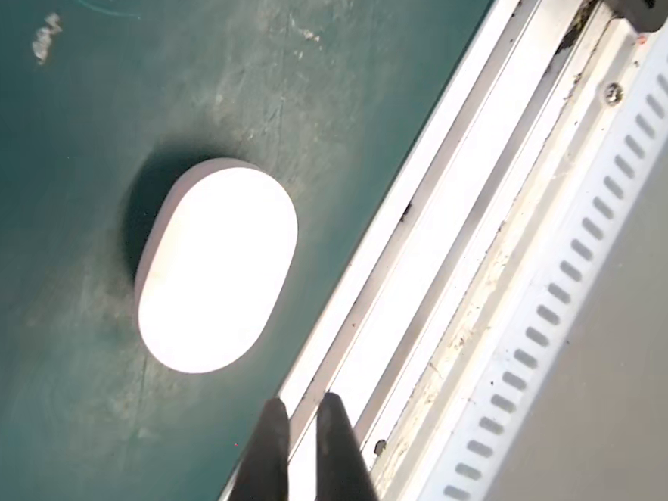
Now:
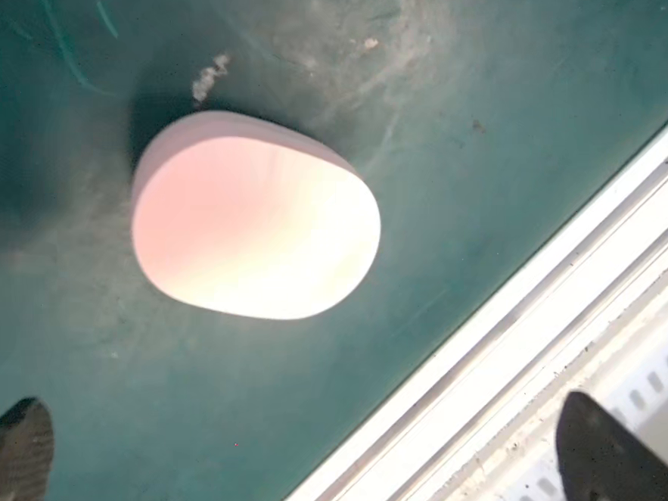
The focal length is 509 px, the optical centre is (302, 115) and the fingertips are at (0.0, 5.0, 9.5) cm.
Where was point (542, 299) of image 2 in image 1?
[436, 186]
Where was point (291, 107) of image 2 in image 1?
[130, 48]
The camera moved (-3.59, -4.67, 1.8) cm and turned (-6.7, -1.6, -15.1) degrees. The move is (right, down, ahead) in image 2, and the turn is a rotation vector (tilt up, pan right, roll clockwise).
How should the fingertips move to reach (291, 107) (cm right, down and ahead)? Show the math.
Match in image 1: (130, 48)
Lens distortion: small
Without the rotation = (130, 48) rotated by (6.7, 1.6, 15.1) degrees = (173, -54)
Disparity in y = -54 − 107 = -161 px
Pixels from centre = -54 − 115 = -169 px
Depth = (focal length × move down − pixels from centre × move ahead) / disparity = (509 × (-4.67) − (-169) × 1.8) / (-161) = (-2377.03 − (-304.2)) / (-161) = -2072.83 / (-161) = 12.9 cm
Right of the camera = (x − centre x) × depth / focal length = (291 − 302) × 12.9 / 509 = -0.3 cm
Down from the camera = (y − centre y) × depth / focal length = (107 − 115) × 12.9 / 509 = -0.2 cm
Offset = (right, down, depth) − fingertips = (-0.3, -0.2, 12.9) − (0.0, 5.0, 9.5) = (-0.3, -5.2, 3.4) cm
Between the fingers? no
